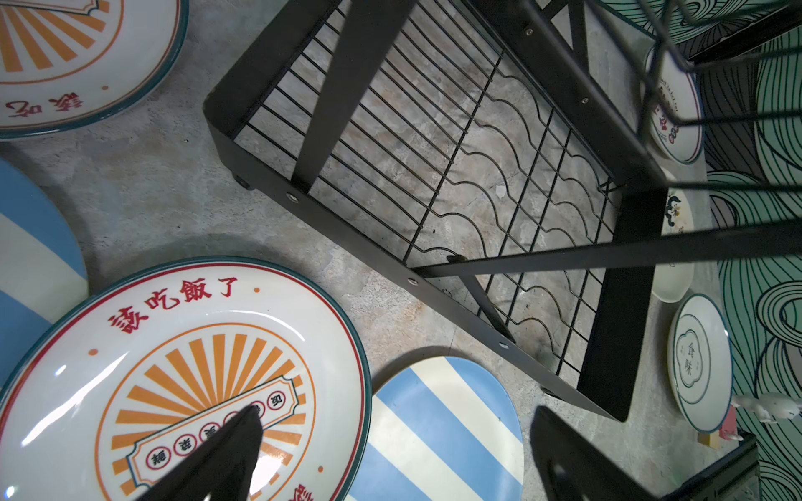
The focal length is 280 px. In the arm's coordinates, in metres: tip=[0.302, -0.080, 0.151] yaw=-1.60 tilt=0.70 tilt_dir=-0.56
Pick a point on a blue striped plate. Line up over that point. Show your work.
Blue striped plate: pixel (433, 433)
Going straight down, the gripper lands at: (324, 350)
Error right in the picture ≈ 0.101 m
Error up in the picture ≈ -0.079 m
Picture right, in the arm's axes = (cos(yaw), sin(yaw)) = (cos(-1.60), sin(-1.60)) = (-0.029, -1.000)
Picture up, in the arm's axes = (-sin(yaw), cos(yaw)) = (1.000, -0.029)
Move = error right × picture right + error up × picture up = 0.101 × (-0.029, -1.000) + (-0.079) × (1.000, -0.029) = (-0.082, -0.099) m
Target = tip + move = (0.302, -0.080) + (-0.082, -0.099) = (0.220, -0.179) m
Distance to move = √((-0.082)² + (-0.099)²) = 0.129 m
Lined up to begin with (within 0.02 m)? 0.129 ≥ 0.02, so no
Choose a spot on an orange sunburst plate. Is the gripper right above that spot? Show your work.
Orange sunburst plate: pixel (173, 369)
Going straight down, the gripper lands at: (324, 350)
Error right in the picture ≈ -0.095 m
Error up in the picture ≈ -0.005 m
Picture right, in the arm's axes = (cos(yaw), sin(yaw)) = (cos(-1.60), sin(-1.60)) = (-0.029, -1.000)
Picture up, in the arm's axes = (-sin(yaw), cos(yaw)) = (1.000, -0.029)
Move = error right × picture right + error up × picture up = -0.095 × (-0.029, -1.000) + (-0.005) × (1.000, -0.029) = (-0.002, 0.095) m
Target = tip + move = (0.302, -0.080) + (-0.002, 0.095) = (0.300, 0.015) m
Distance to move = √((-0.002)² + 0.095²) = 0.095 m
Lined up (within 0.02 m)? 0.095 ≥ 0.02, so no
